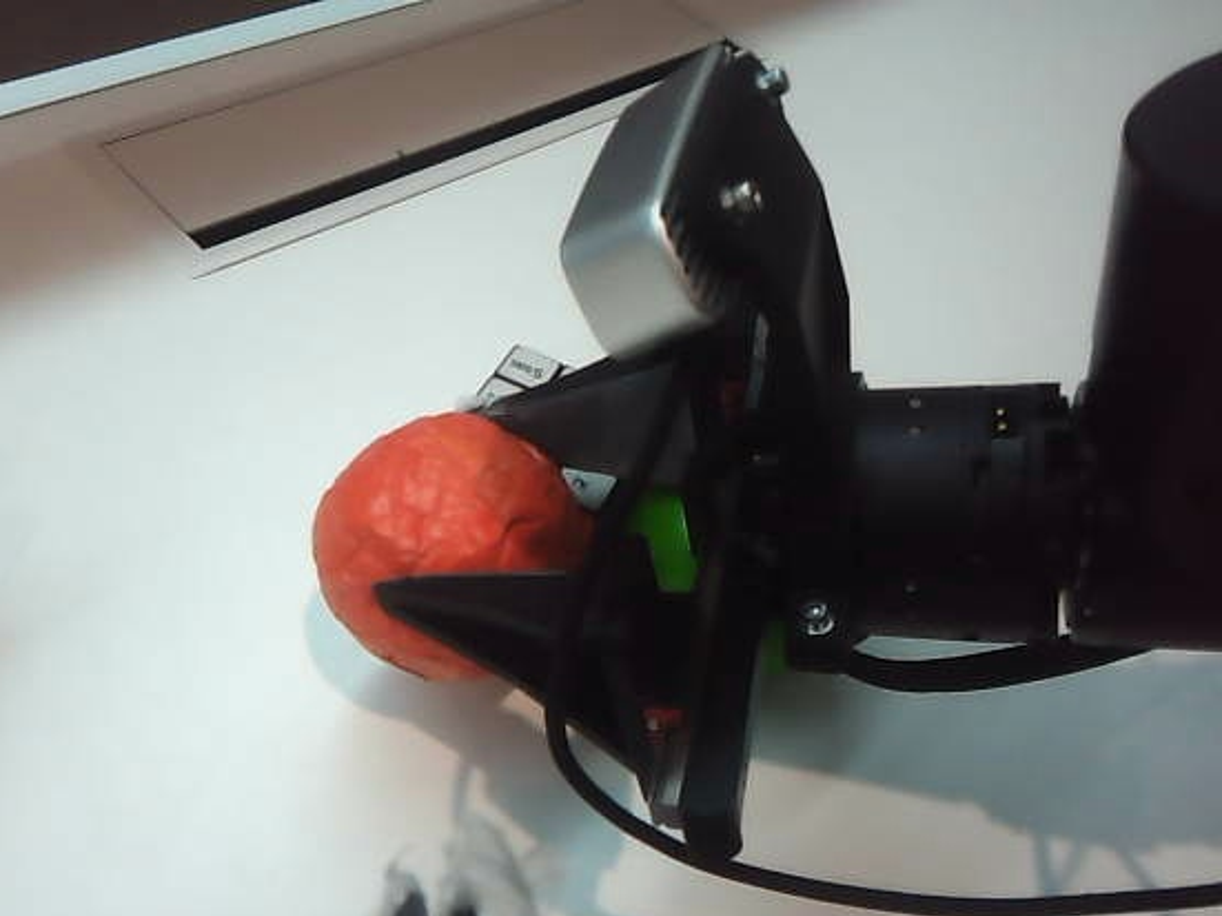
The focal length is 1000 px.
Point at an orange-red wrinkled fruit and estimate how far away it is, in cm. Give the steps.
Position in the image: (446, 493)
Edges: (357, 635), (523, 442)
Size in pixels = sqrt((523 - 357)**2 + (635 - 442)**2) = 255 px
Real size ~ 6.8 cm
Depth = focal length * real size / size in pixels = 1000 * 6.8 / 255 = 26.7 cm
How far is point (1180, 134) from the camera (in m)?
0.161
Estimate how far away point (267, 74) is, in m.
0.537
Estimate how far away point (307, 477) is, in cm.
37.5
